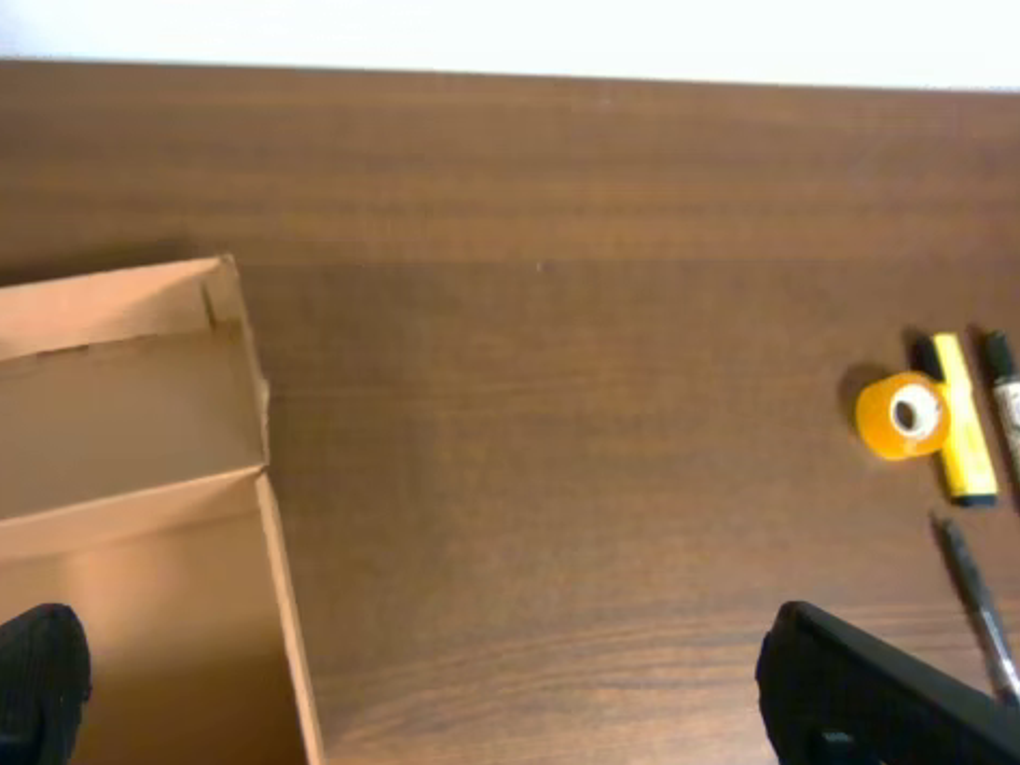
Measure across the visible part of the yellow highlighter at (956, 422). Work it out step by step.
Physical span ≈ 11.5 cm
Endpoints: (933, 336), (978, 504)
Apparent span = sqrt((978 - 933)^2 + (504 - 336)^2) = 174 px
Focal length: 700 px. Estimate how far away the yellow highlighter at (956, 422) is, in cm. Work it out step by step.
Depth = focal length * physical span / apparent span = 700 * 11.5 / 174 = 46.3 cm
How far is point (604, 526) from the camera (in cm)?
41.7
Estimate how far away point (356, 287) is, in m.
0.44
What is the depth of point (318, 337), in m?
0.42
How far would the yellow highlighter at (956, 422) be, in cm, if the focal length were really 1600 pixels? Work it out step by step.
Depth = focal length * physical span / apparent span = 1600 * 11.5 / 174 = 105.7 cm
